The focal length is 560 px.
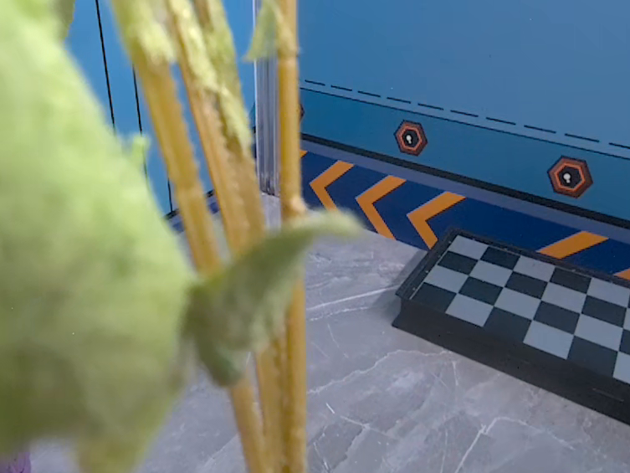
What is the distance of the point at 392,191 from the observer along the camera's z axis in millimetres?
792

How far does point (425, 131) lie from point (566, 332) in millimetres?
303

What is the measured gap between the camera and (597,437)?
483mm

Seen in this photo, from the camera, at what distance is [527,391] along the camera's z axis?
522mm

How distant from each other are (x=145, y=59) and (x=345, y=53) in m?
0.724

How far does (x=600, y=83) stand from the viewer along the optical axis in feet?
1.965

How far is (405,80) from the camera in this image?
72.1 cm

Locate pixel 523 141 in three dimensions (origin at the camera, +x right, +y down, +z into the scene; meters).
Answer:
(0.242, -0.107, 0.667)

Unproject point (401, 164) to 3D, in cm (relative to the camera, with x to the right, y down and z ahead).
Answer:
(11.5, -9.5, 77.0)

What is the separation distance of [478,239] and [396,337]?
0.166 metres

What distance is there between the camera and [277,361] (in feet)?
0.258

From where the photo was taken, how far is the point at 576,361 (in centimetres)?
50.0

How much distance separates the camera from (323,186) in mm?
859

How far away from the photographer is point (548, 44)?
611mm

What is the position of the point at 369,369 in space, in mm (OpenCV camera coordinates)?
(48, 114, 538)

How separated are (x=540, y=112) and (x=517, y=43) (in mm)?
78
